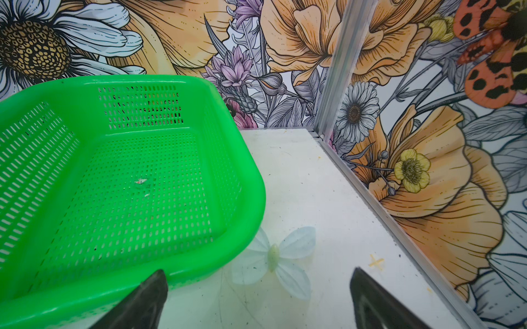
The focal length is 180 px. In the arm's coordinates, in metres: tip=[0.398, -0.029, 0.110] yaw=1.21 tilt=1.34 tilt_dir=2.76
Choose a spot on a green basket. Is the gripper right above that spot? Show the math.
Green basket: pixel (250, 182)
Going straight down, the gripper lands: below the picture
Error right in the picture ≈ -0.003 m
Error up in the picture ≈ 0.080 m
Picture right, in the arm's axes = (cos(yaw), sin(yaw)) = (cos(1.21), sin(1.21)) = (0.353, 0.936)
Picture up, in the arm's axes = (-sin(yaw), cos(yaw)) = (-0.936, 0.353)
Move = error right · picture right + error up · picture up = -0.003 · (0.353, 0.936) + 0.080 · (-0.936, 0.353) = (-0.076, 0.025) m
Goal = tip + move = (0.398, -0.029) + (-0.076, 0.025) = (0.322, -0.004) m
Distance to move = √((-0.076)² + 0.025²) = 0.080 m
Lined up (within 0.02 m)? 0.080 ≥ 0.02, so no
